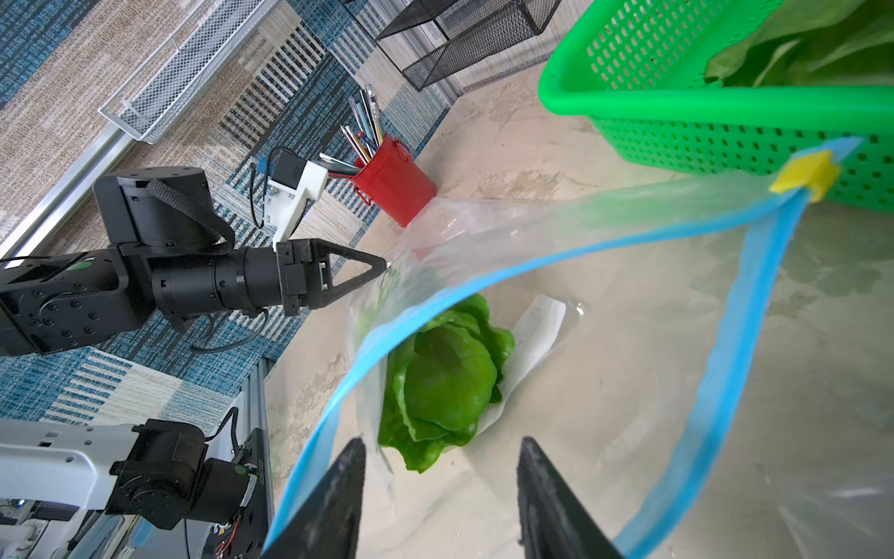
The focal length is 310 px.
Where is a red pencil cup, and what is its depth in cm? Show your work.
Pixel: (396, 185)
Endpoints: (370, 160), (421, 208)
Size in pixels = sqrt((421 - 370)**2 + (208 - 160)**2) = 70 px
True size ~ 10.5 cm
Depth = focal length * true size / size in pixels = 310 * 10.5 / 70 = 46.5 cm
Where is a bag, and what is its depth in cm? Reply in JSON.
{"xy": [640, 375], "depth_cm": 19.3}
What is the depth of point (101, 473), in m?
0.318
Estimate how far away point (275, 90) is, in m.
0.605
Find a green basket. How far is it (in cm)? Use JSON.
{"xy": [625, 68], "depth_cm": 27.9}
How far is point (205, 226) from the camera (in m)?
0.275
